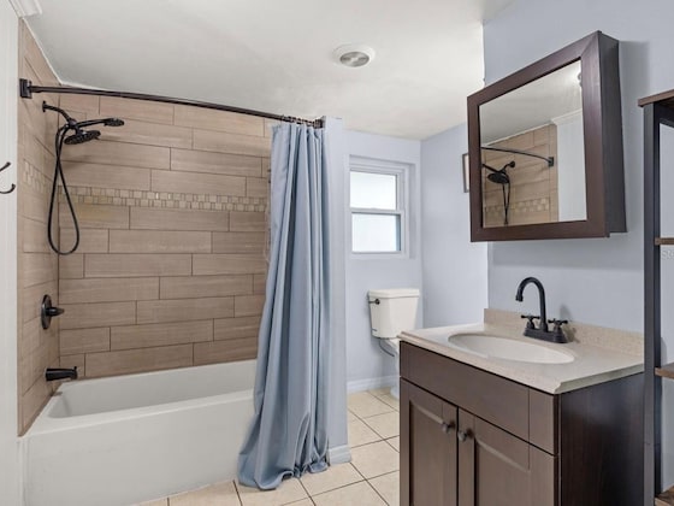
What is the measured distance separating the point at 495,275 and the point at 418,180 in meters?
1.93

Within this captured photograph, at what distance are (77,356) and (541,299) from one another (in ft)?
8.53

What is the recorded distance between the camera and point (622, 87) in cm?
129

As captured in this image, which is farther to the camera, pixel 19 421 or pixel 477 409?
pixel 19 421

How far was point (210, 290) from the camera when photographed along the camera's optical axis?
270cm

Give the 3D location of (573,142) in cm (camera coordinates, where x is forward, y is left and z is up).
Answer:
(138, -86, 40)

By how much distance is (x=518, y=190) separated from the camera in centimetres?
160

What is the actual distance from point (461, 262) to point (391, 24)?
194 cm

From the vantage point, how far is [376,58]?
206 cm

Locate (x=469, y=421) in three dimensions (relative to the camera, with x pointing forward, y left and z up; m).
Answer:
(1.26, -0.44, -0.56)

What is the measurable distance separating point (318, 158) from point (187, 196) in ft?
3.49

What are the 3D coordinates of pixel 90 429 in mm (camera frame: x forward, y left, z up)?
(1755, 1155, -828)

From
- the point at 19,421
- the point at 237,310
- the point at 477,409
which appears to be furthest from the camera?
the point at 237,310

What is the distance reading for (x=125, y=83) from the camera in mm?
2343

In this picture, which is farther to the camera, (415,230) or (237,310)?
(415,230)

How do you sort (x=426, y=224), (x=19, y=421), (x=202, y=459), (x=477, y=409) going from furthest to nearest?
(x=426, y=224)
(x=202, y=459)
(x=19, y=421)
(x=477, y=409)

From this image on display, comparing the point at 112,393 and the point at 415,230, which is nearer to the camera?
the point at 112,393

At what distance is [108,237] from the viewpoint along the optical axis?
2419mm

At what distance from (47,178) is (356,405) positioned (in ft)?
8.63

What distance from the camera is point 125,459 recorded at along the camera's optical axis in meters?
1.82

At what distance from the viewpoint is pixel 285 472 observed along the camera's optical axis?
204 centimetres

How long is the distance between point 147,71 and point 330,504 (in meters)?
2.56

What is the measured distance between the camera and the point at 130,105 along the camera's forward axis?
8.14 ft
